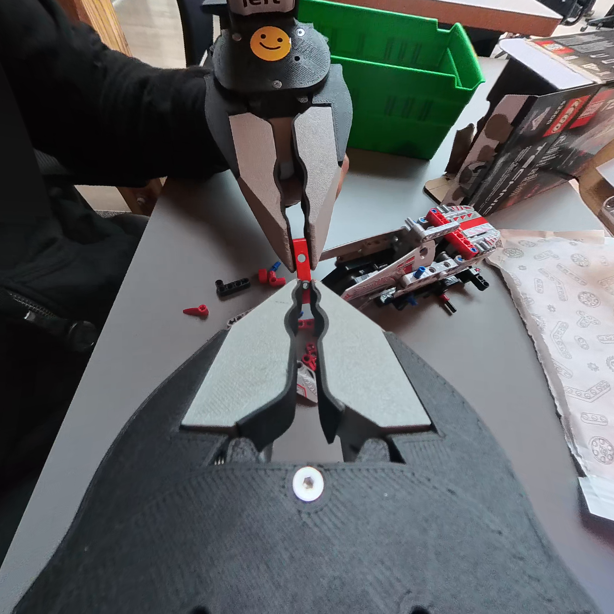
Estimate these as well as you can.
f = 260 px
Compute the depth of the spot at pixel x=561, y=31 in camera coordinates. Give it in millimeters. Answer in JSON.
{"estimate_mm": 2743}
Quick one: depth of the spot at pixel x=358, y=154? Give it in millimeters. Answer in JSON.
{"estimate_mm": 384}
Depth of the spot at pixel x=202, y=294 from the viewer? Give it in millimeters. Answer in JSON.
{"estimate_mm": 247}
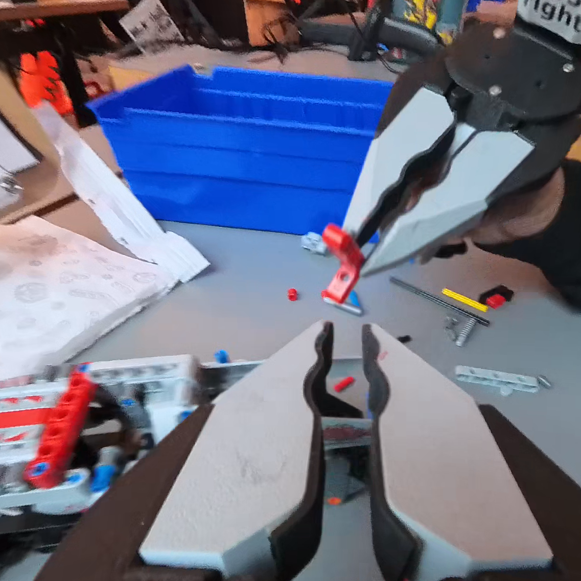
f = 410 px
Compute the depth of the spot at pixel x=256, y=83 in camera coordinates. Give it in millimeters. Answer in JSON.
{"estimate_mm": 560}
Quick one: depth of the spot at pixel x=542, y=31? Give it in millimeters. Answer in JSON.
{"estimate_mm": 216}
Depth of the spot at pixel x=265, y=84 from the viewer? Give it in millimeters. Answer in JSON.
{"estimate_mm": 558}
